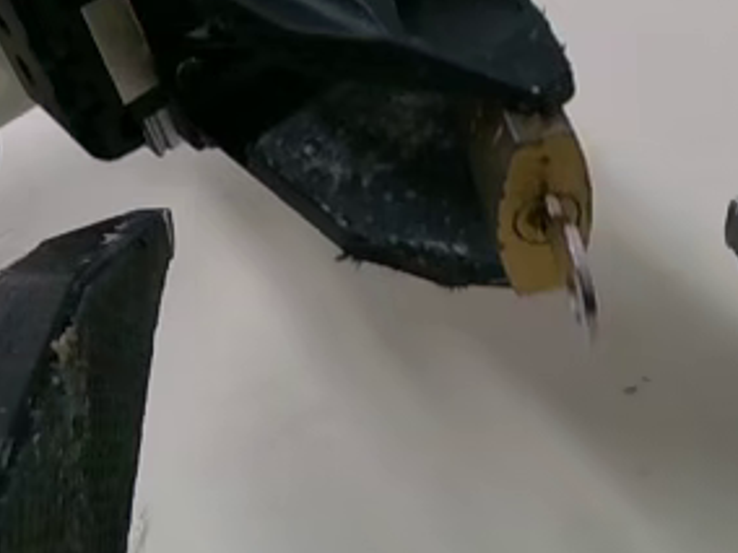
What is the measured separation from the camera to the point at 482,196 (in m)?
0.126

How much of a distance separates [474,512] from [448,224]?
0.336 ft

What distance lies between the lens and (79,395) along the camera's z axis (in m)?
0.075

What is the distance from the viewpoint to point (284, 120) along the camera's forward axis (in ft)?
0.527

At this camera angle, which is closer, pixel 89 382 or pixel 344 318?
pixel 89 382

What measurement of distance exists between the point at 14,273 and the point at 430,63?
0.052 m

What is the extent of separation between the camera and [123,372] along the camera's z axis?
88 mm

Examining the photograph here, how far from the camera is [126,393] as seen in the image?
8.9 centimetres

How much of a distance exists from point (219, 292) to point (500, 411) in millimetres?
91

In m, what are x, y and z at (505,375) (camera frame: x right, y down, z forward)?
(0.030, 0.022, 0.235)

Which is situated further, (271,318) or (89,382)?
(271,318)

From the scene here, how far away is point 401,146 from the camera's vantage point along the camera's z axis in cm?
14.6

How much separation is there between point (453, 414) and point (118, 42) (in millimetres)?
120

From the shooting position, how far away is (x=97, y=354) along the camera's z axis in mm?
79

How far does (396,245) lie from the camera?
0.138 m

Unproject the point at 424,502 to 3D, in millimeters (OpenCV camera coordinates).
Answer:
(12, 47, 225)

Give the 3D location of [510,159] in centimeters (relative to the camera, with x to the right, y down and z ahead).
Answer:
(1.5, -1.3, 11.2)

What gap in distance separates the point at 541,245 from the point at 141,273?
0.048 metres

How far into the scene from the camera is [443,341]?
0.810 feet
